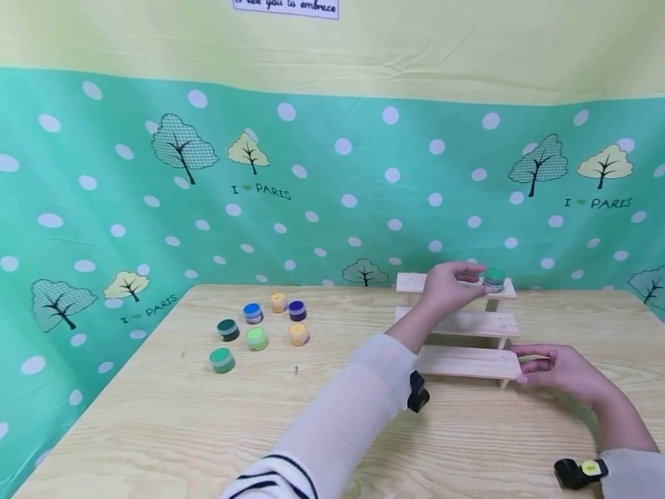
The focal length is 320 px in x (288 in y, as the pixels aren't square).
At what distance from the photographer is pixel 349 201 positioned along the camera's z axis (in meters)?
0.57

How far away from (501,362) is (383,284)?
0.31 metres

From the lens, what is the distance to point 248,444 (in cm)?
46.7

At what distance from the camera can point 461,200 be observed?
1.862ft

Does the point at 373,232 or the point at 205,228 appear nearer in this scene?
the point at 373,232

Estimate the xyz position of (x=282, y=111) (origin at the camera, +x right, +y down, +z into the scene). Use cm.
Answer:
(-7.1, -22.4, 48.8)

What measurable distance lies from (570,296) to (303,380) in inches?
22.88

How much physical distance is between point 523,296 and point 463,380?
293mm

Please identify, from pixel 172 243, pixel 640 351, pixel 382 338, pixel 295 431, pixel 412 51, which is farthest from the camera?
pixel 172 243

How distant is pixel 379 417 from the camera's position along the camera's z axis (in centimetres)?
33.4

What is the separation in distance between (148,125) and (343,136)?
0.31 m

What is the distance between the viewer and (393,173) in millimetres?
537

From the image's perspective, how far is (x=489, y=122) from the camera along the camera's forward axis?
0.47 m

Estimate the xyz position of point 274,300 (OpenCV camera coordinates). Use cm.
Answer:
(-11.7, 11.6, 68.8)

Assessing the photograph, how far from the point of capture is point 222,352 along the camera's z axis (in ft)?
1.90

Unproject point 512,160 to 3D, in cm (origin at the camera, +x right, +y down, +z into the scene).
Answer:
(30.8, -16.9, 51.8)

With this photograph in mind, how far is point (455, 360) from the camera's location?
19.13 inches

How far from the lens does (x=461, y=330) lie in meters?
0.49

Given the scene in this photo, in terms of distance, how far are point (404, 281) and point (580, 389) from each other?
29.9cm

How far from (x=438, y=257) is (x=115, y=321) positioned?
25.83 inches

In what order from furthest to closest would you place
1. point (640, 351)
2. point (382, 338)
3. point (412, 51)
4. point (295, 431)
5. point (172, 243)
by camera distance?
point (172, 243)
point (640, 351)
point (412, 51)
point (382, 338)
point (295, 431)

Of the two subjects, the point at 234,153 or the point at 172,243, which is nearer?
the point at 234,153
